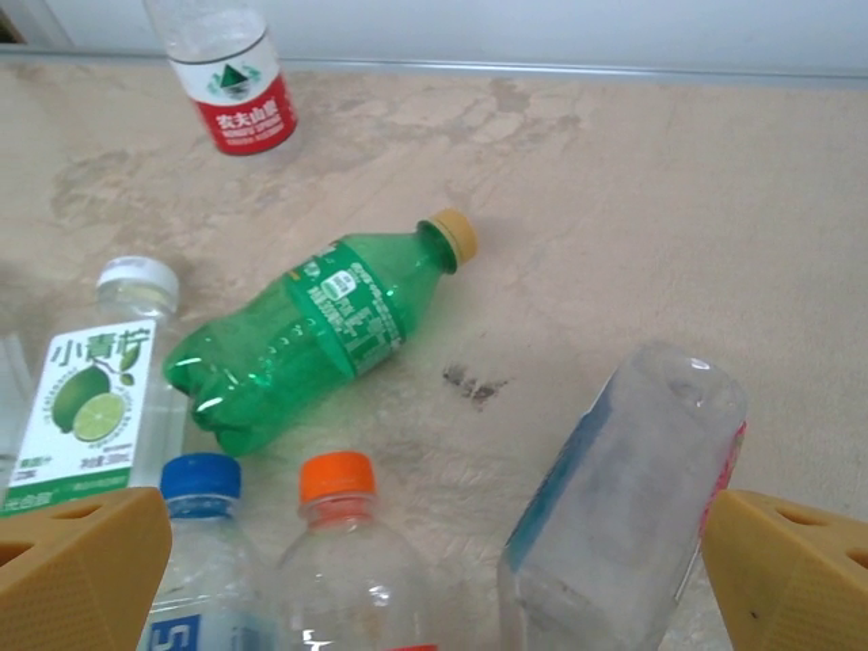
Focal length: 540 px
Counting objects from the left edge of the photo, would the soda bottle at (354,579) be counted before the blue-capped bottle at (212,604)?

No

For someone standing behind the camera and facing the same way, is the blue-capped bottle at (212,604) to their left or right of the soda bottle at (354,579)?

Left

